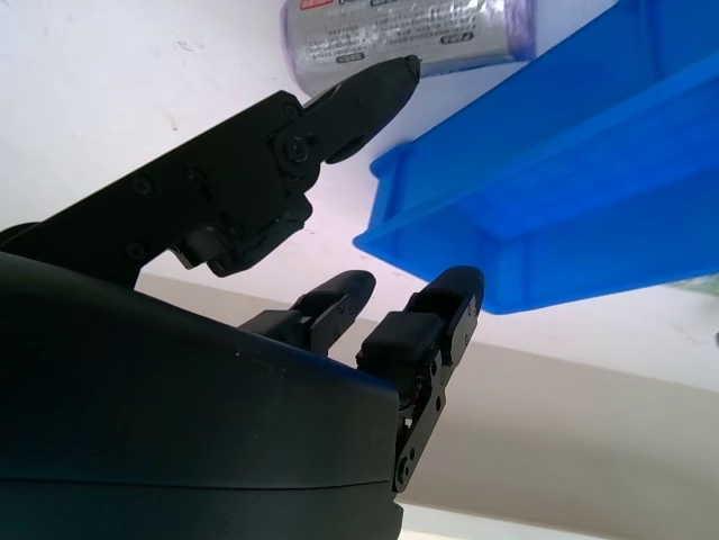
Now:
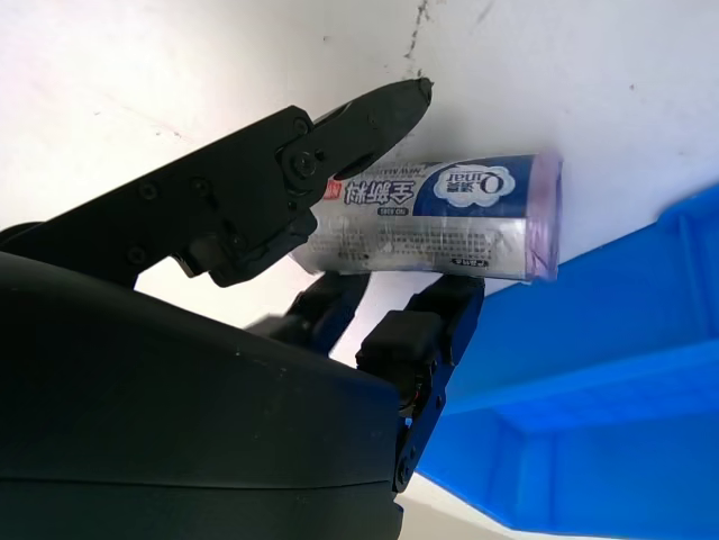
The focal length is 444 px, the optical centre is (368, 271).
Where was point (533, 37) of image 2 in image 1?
out of view
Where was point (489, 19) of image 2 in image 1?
out of view
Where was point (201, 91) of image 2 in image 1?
out of view
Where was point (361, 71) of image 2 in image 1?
out of view
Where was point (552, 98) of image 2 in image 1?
out of view
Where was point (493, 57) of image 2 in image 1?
out of view
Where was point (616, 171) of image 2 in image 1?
out of view
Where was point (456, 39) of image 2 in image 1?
out of view
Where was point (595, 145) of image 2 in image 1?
out of view
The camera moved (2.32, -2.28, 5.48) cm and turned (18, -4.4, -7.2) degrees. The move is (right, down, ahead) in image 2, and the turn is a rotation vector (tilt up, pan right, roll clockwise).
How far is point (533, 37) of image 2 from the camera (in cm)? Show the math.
In image 1: out of view, so can't triangulate
Estimated depth ≈ 13.3 cm
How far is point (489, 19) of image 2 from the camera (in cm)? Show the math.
In image 1: out of view, so can't triangulate
Estimated depth ≈ 13.3 cm
